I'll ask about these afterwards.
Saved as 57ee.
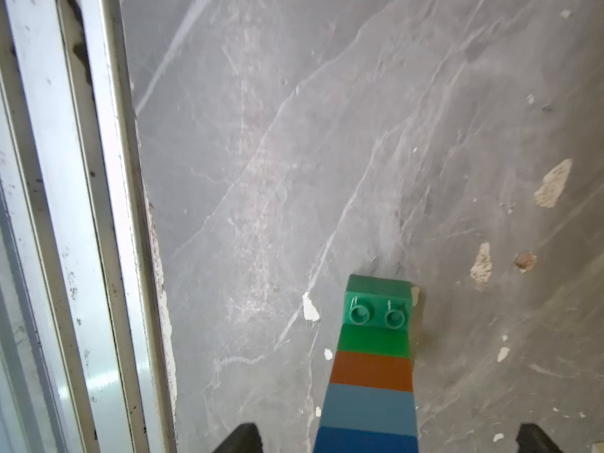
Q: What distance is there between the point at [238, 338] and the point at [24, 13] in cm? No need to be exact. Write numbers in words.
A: Sixteen centimetres.
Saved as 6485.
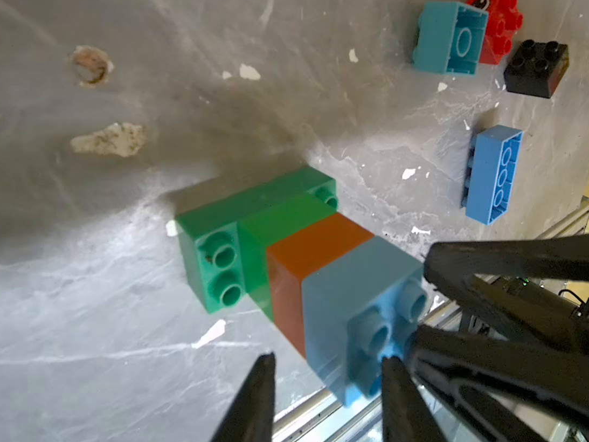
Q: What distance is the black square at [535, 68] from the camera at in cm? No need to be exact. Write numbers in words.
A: Twenty-three centimetres.
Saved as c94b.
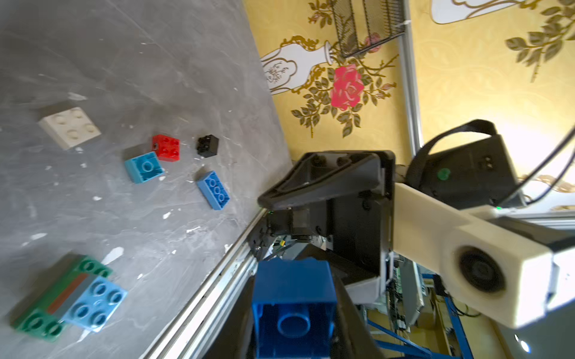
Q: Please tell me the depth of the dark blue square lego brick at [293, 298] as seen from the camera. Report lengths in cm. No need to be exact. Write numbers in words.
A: Seven centimetres.
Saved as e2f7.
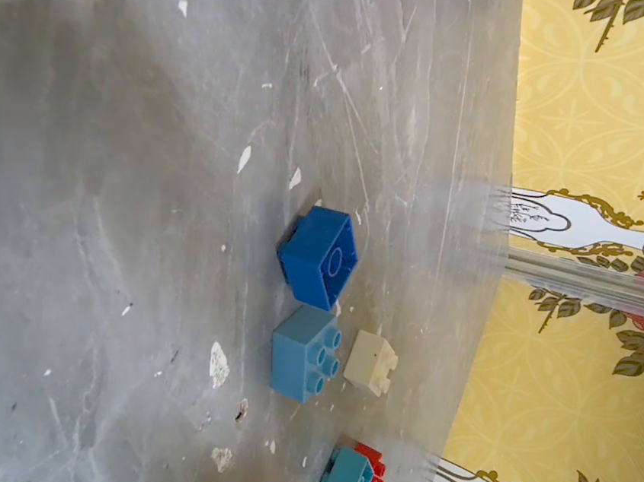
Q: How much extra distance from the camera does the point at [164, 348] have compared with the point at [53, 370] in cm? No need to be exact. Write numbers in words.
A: Four centimetres.
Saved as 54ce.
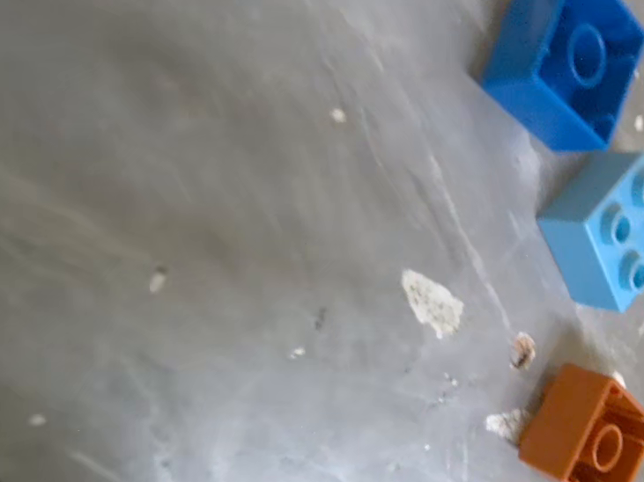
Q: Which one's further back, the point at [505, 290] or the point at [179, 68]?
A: The point at [505, 290].
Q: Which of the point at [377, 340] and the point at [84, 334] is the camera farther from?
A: The point at [377, 340].
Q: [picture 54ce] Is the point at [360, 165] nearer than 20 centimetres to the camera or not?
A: Yes.
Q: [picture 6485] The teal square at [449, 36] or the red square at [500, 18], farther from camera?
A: The red square.
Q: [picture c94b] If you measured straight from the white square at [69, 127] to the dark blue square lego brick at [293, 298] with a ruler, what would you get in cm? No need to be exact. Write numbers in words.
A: Twenty-nine centimetres.
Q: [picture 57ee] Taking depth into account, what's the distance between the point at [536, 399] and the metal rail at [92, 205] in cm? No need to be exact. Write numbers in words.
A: Twenty-five centimetres.
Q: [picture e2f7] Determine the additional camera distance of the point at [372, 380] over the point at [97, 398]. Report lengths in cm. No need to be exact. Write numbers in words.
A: Nineteen centimetres.
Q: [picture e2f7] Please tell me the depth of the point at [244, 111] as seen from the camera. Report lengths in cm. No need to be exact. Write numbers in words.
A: Nineteen centimetres.
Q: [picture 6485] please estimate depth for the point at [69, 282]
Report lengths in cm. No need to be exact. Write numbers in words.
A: Thirteen centimetres.
